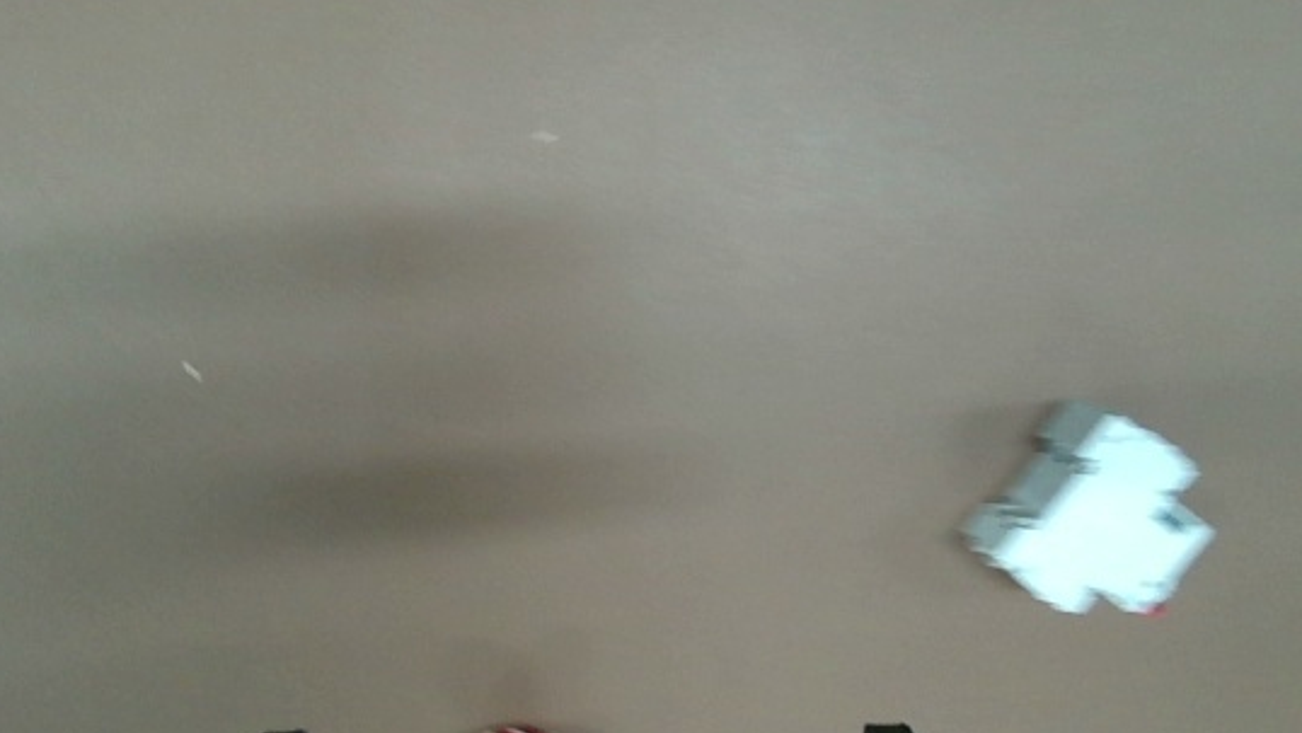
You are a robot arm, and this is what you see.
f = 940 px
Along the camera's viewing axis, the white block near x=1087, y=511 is 37.1 cm out.
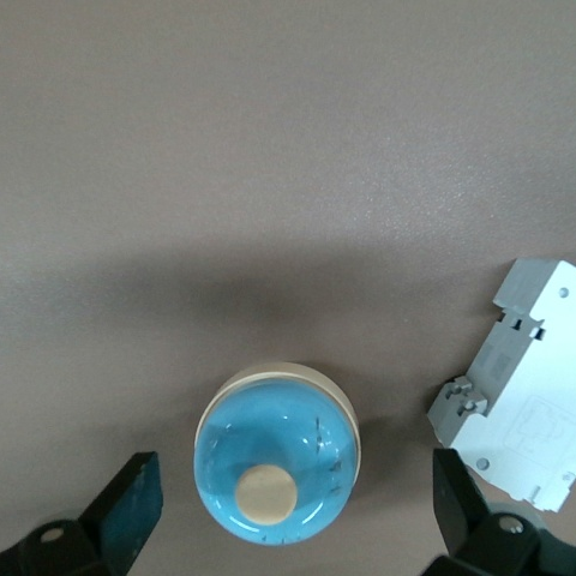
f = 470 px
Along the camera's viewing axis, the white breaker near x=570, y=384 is 14.8 cm out.
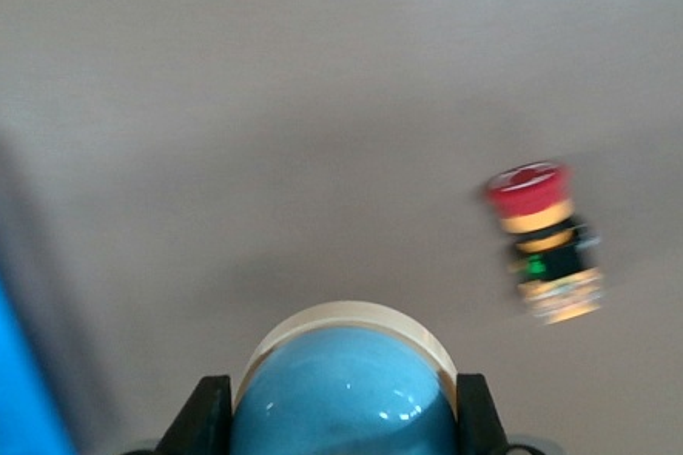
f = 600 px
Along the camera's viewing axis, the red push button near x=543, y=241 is 29.7 cm out.
